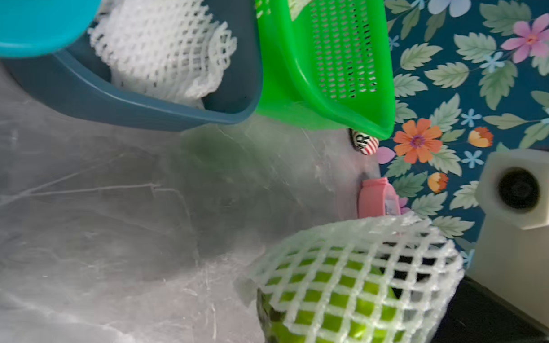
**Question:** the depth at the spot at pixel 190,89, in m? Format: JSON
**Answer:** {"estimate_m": 0.198}

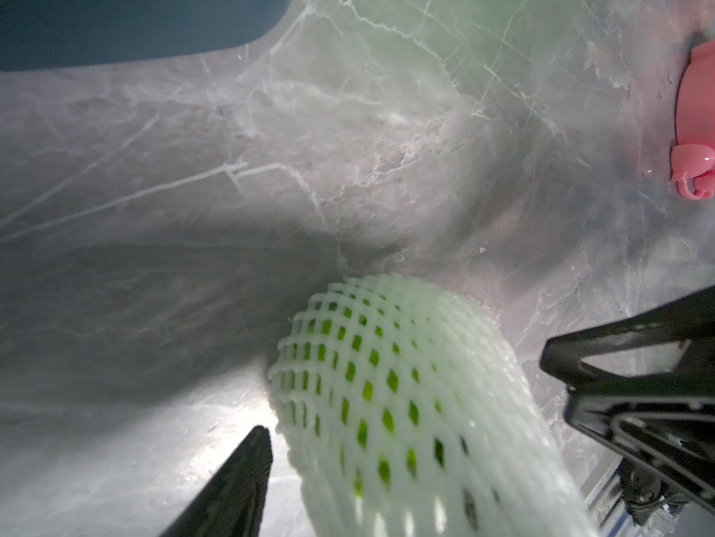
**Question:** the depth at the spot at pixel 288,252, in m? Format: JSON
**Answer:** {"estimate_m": 0.136}

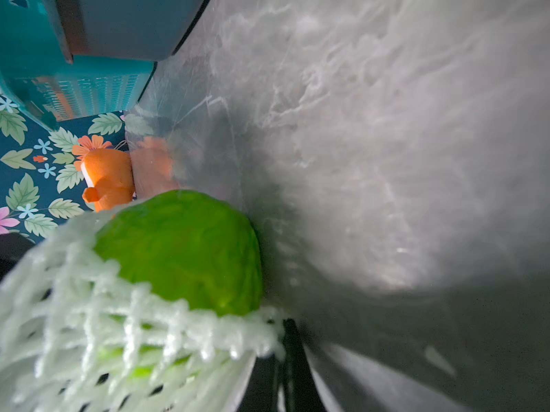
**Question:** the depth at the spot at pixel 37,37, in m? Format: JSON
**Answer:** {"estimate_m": 0.158}

